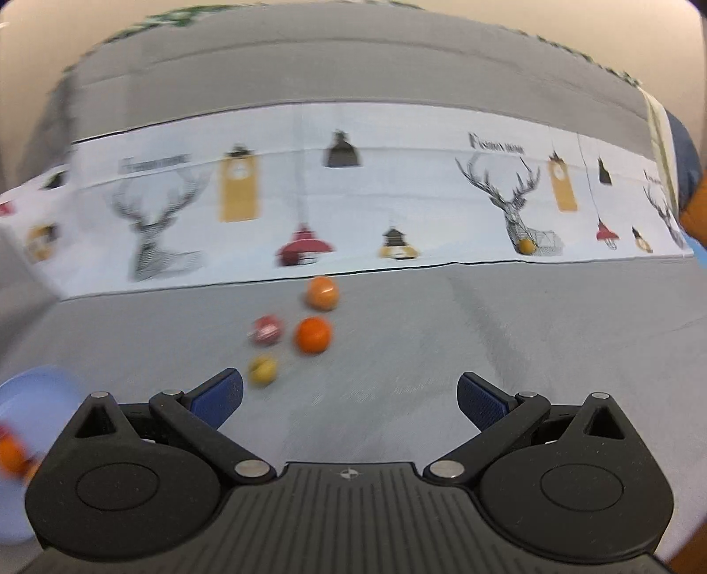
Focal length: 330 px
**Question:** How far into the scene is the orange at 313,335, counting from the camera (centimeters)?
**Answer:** The orange at 313,335 sits about 31.5 centimeters away.

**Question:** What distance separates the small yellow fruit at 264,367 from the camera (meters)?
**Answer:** 0.281 meters.

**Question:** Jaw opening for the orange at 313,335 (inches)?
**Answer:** Probably around 1.4 inches.

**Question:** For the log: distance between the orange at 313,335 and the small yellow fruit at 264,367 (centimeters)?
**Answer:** Estimated: 5.8 centimeters.

